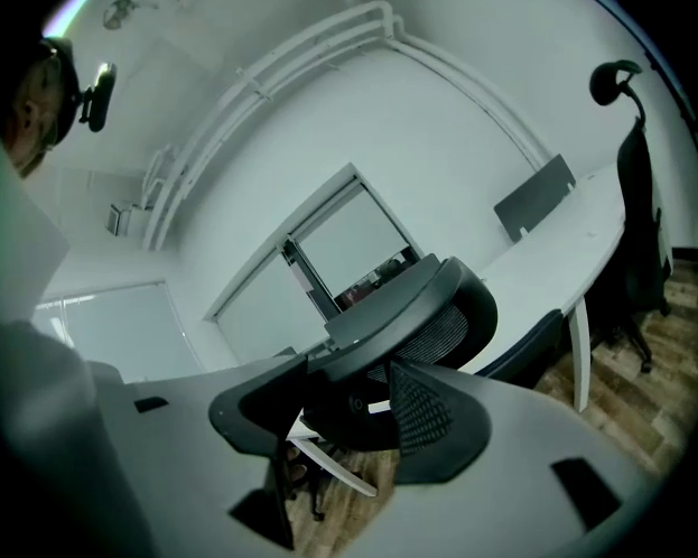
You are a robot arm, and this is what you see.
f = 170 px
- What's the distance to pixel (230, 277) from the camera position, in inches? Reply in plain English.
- The camera is separated from pixel (230, 277) by 53.9 inches.
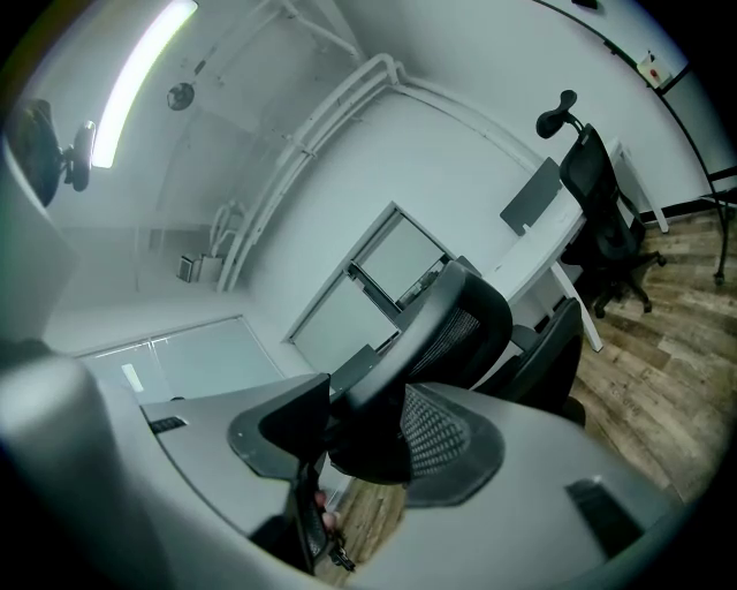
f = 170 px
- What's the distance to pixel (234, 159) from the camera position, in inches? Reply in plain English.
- The camera is separated from pixel (234, 159) by 58.0 inches.
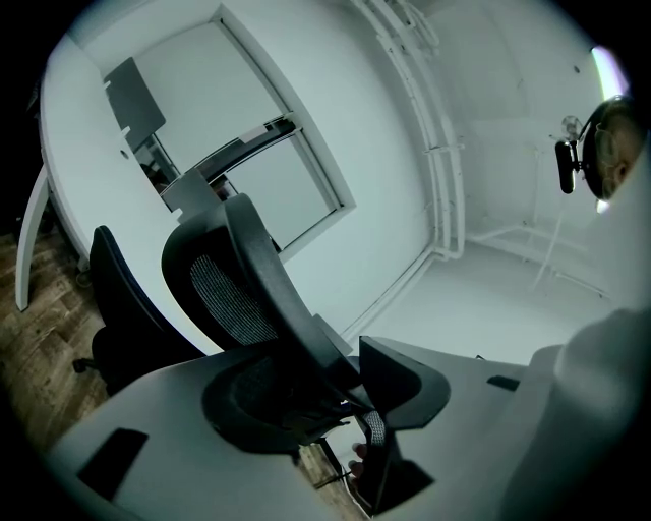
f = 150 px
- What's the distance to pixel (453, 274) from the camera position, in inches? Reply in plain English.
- The camera is separated from pixel (453, 274) by 68.1 inches.
